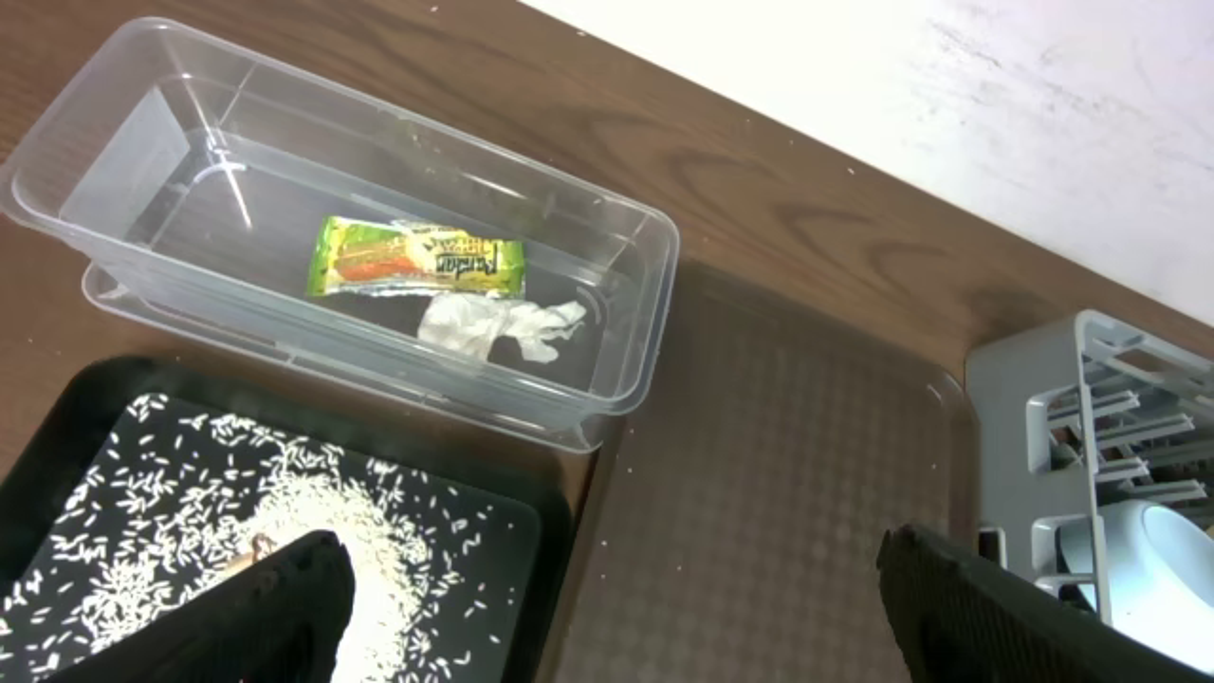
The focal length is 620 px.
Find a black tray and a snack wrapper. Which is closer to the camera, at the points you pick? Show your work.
Black tray: at (124, 378), depth ≈ 34.6 cm
Snack wrapper: at (406, 257), depth ≈ 40.9 cm
Comparison: 34.6 < 40.9
Closer: black tray
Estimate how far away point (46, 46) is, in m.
0.411
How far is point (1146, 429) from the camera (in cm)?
52.2
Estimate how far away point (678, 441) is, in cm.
43.6
